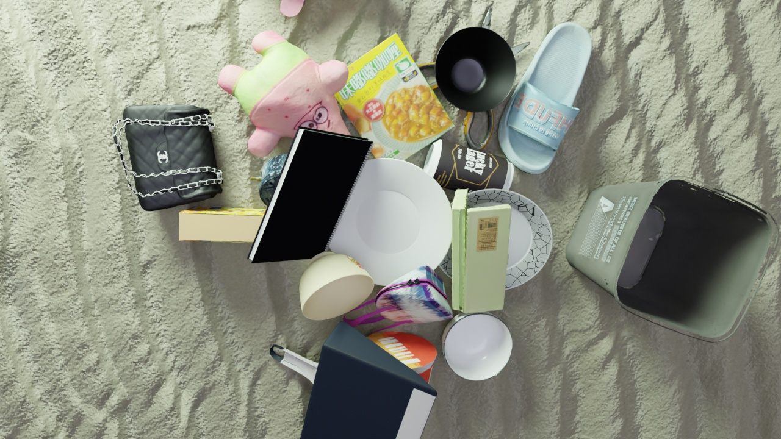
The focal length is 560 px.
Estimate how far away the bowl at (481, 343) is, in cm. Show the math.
Endpoints: (441, 346), (512, 346)
Actual size ≈ 11.7 cm
Size in the image = 512 − 441 = 71 px
Depth = focal length × actual size ÷ size in the image = 560 × 11.7 ÷ 71 = 92.3 cm
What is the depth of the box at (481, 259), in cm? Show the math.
Endpoints: (467, 190), (467, 314)
Actual size ≈ 19.1 cm
Size in the image = 314 − 190 = 124 px
Depth = focal length × actual size ÷ size in the image = 560 × 19.1 ÷ 124 = 86.3 cm
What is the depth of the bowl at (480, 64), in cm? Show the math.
Endpoints: (475, 27), (475, 112)
Actual size ≈ 13.0 cm
Size in the image = 112 − 27 = 85 px
Depth = focal length × actual size ÷ size in the image = 560 × 13.0 ÷ 85 = 85.6 cm
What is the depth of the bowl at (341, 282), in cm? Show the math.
Endpoints: (299, 286), (374, 286)
Actual size ≈ 11.7 cm
Size in the image = 374 − 299 = 75 px
Depth = focal length × actual size ÷ size in the image = 560 × 11.7 ÷ 75 = 87.4 cm
